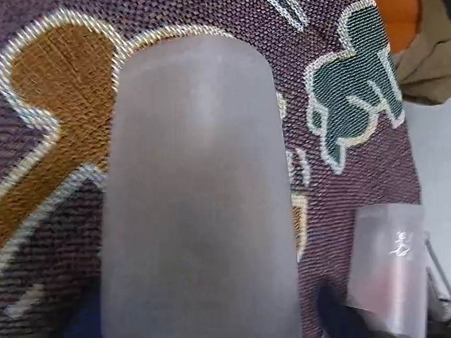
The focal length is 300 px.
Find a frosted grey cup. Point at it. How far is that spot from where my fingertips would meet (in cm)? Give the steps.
Where the fingertips would meet: pixel (212, 283), depth ≈ 12.9 cm
Frosted grey cup: pixel (201, 235), depth ≈ 7.5 cm
Ahead = object depth - fingertip depth = 7.5 - 12.9 = -5.4 cm
Right of the fingertips ≈ -0.3 cm
Down from the fingertips ≈ -2.8 cm
Straight-line distance = √(ahead² + right² + down²) = √((-5.4)² + (-0.3)² + (-2.8)²) = 6.1 cm
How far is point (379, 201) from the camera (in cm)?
22.2
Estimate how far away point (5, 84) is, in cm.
8.8
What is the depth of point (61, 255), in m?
0.107
